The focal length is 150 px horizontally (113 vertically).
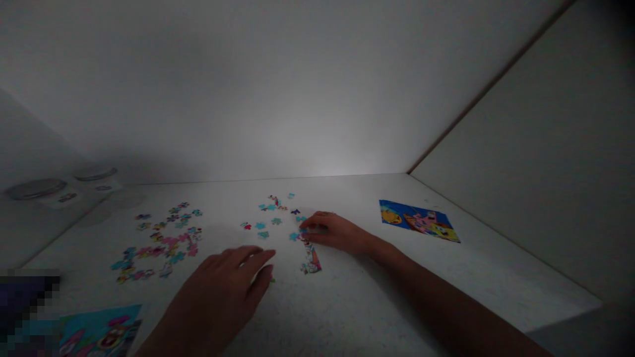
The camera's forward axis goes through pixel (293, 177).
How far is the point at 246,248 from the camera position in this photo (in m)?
0.217

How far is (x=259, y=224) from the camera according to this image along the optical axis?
0.339m

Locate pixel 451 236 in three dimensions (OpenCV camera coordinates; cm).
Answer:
(34.9, 17.3, 34.1)

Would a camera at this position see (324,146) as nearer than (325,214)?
No

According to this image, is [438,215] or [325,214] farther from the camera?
[438,215]

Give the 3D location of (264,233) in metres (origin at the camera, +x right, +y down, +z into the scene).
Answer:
(-0.060, 0.153, 0.319)

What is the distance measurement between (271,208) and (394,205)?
33.1 cm

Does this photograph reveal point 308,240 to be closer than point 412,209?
Yes

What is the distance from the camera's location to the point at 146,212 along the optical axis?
34.8cm

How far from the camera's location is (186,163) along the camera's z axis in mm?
404

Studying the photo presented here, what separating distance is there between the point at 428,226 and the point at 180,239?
54.1 cm

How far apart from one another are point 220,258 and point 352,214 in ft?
0.978

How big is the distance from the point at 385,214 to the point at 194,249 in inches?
16.82

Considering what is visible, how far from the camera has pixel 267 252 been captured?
22.5 cm

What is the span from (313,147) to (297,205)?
220 mm

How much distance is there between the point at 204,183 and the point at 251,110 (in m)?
0.285

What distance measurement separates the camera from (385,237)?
32.9cm

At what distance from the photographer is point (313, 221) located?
308 millimetres

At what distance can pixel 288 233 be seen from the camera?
0.321 m

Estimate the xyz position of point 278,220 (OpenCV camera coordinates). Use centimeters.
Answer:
(-3.4, 12.8, 34.9)

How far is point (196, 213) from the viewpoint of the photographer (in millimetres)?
354
